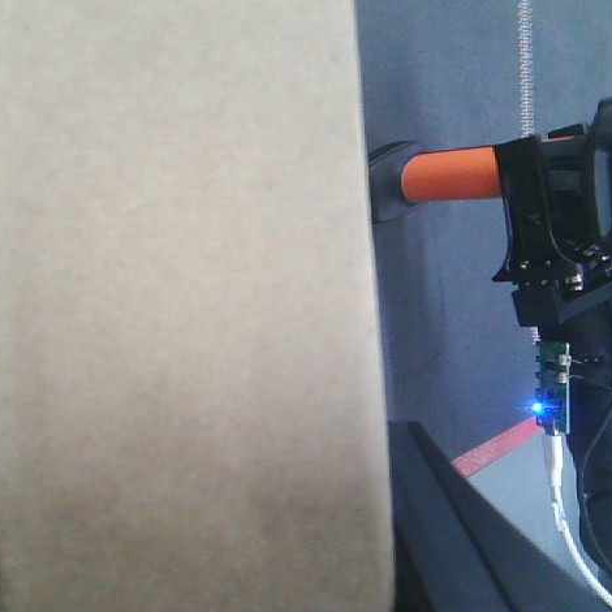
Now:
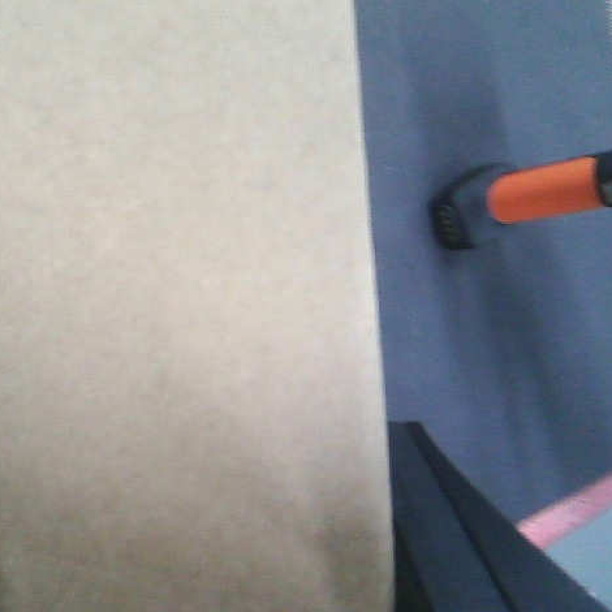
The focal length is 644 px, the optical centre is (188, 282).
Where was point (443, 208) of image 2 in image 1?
hidden
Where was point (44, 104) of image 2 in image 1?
moved
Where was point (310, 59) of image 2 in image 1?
moved
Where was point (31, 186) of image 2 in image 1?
moved
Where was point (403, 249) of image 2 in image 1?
hidden
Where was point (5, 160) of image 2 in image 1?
moved
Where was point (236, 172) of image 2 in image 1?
moved
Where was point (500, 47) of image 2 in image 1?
[421, 25]
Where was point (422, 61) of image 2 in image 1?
hidden
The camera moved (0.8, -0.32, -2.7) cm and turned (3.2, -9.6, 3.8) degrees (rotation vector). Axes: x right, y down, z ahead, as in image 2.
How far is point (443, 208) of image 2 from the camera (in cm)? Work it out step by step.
Same point in image 1: hidden, so can't triangulate
Estimated depth ≈ 45.0 cm
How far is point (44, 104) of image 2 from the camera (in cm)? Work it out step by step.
Same point in image 1: it moved, so can't triangulate
Estimated depth ≈ 8.2 cm
